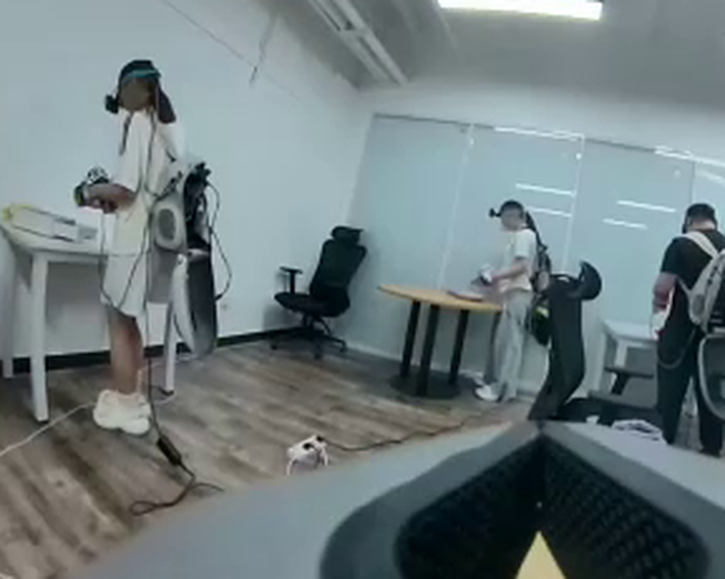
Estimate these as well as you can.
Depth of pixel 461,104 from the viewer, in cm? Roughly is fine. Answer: 319 centimeters.
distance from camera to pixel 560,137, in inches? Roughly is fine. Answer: 108 inches.
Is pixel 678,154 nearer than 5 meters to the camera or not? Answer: Yes.
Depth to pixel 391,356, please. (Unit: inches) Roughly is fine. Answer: 138 inches.
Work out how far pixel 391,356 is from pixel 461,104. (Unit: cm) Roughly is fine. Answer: 239 centimeters.
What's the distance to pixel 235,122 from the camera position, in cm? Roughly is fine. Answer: 269 centimeters.
